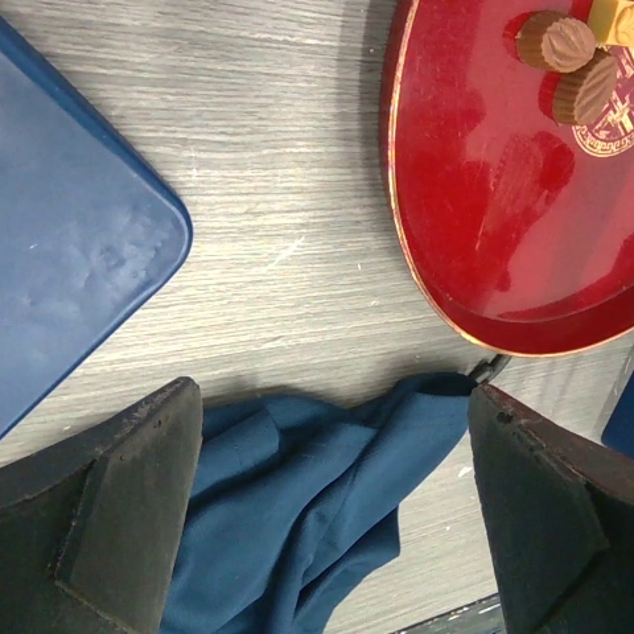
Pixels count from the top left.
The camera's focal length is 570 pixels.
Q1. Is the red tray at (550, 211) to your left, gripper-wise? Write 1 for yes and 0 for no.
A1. 0

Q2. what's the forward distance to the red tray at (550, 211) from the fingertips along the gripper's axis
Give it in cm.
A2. 16.9 centimeters forward.

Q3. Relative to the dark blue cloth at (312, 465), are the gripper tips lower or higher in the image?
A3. The gripper tips are higher in the image.

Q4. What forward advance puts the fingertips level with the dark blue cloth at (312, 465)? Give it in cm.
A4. 5.1 centimeters in the pointing direction.

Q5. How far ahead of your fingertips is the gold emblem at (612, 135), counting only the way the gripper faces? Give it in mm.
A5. 190 millimeters along the approach axis.

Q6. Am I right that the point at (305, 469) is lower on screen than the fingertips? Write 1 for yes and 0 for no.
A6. 1.

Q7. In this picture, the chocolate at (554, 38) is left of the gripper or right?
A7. Should be right.

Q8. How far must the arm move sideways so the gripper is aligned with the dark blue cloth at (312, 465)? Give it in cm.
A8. 1.3 centimeters left, roughly.

